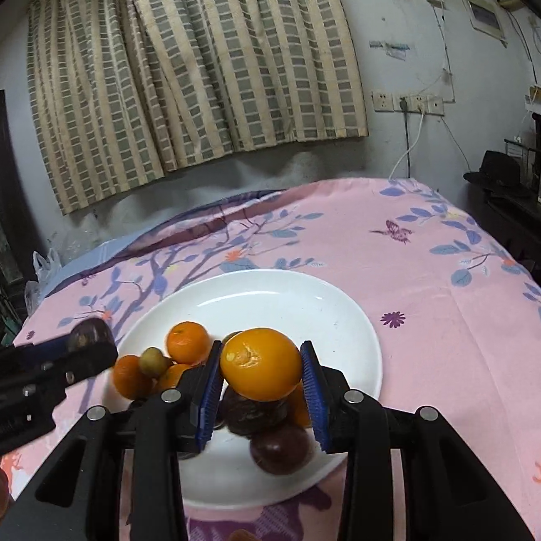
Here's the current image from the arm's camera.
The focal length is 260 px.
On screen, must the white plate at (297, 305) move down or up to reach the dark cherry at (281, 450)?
down

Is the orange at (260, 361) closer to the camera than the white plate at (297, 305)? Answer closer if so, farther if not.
closer

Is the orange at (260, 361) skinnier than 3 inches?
Yes

